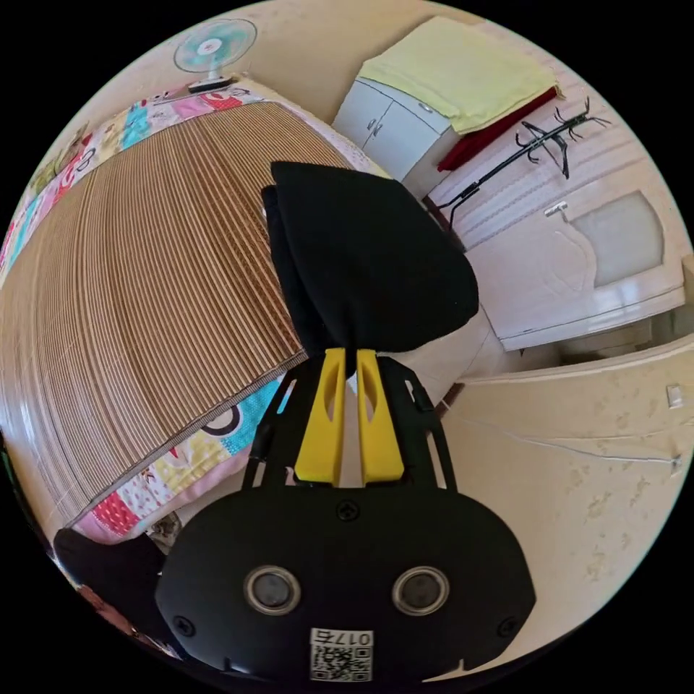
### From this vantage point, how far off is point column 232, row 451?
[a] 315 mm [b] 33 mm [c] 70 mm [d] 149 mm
[a] 315 mm

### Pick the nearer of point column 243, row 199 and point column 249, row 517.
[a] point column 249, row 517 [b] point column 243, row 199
[a] point column 249, row 517

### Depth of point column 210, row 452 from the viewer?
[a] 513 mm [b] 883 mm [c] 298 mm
[c] 298 mm

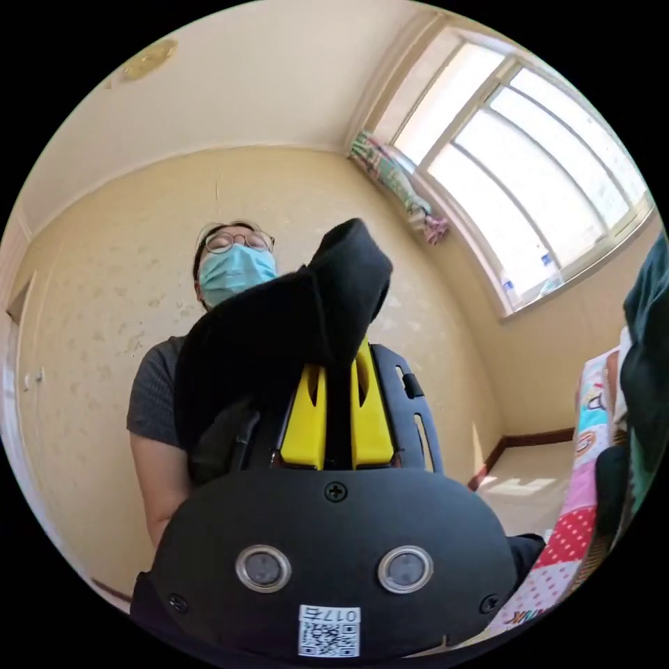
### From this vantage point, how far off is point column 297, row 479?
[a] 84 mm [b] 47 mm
[b] 47 mm

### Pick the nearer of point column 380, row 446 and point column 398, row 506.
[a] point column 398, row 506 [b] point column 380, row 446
[a] point column 398, row 506

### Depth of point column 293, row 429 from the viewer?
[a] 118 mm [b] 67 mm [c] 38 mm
[b] 67 mm

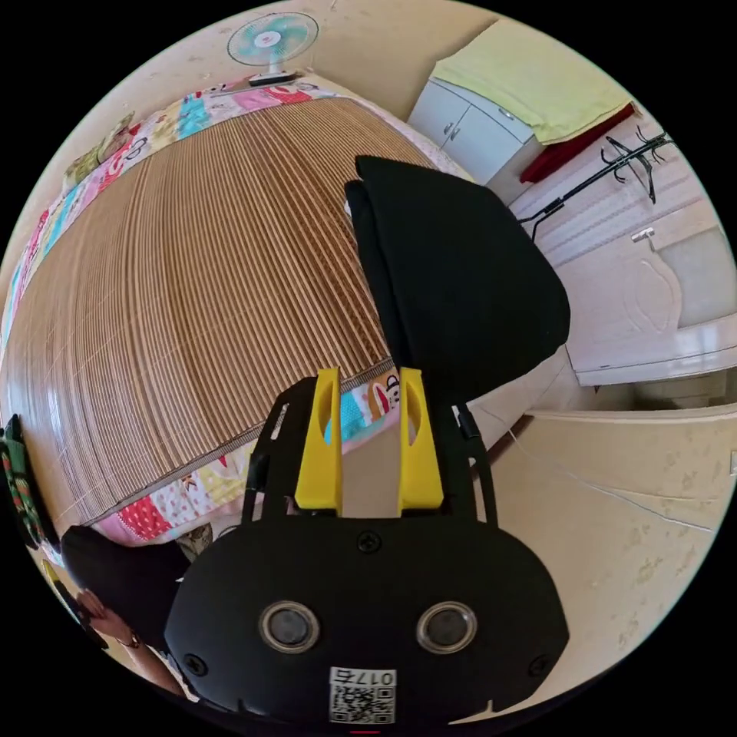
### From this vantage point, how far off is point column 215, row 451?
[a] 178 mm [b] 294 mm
[b] 294 mm

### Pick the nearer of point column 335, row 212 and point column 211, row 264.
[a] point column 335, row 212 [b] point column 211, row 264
[b] point column 211, row 264

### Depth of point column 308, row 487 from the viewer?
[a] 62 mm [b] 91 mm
[a] 62 mm

